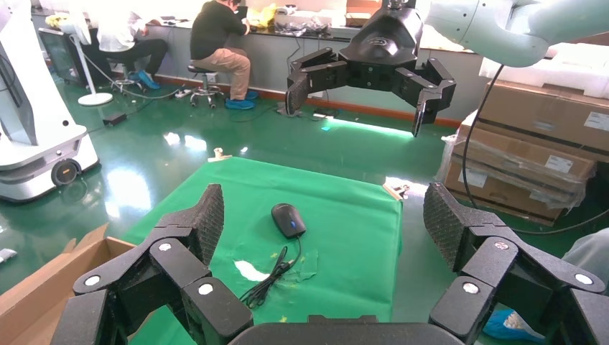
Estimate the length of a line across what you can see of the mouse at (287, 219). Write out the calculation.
Physical span ≈ 5.9 cm
Opposite edges: (277, 225), (300, 214)
Apparent span = √((300 − 277)² + (225 − 214)²) = 25 px
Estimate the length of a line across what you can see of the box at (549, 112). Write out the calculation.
Physical span ≈ 28.8 cm
Opposite edges: (542, 145), (555, 89)
Apparent span = √((555 − 542)² + (145 − 89)²) = 57 px
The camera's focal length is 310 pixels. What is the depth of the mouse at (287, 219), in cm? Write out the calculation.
Depth = focal length × physical span / apparent span = 310 × 5.9 / 25 = 73.2 cm
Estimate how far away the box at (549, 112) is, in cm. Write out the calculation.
Depth = focal length × physical span / apparent span = 310 × 28.8 / 57 = 156.6 cm
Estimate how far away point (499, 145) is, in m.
1.753
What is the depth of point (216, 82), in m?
3.841
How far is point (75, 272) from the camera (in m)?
0.579
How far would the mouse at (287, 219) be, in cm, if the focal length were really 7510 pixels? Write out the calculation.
Depth = focal length × physical span / apparent span = 7510 × 5.9 / 25 = 1772.4 cm
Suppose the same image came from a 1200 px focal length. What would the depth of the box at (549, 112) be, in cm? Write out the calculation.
Depth = focal length × physical span / apparent span = 1200 × 28.8 / 57 = 606.3 cm
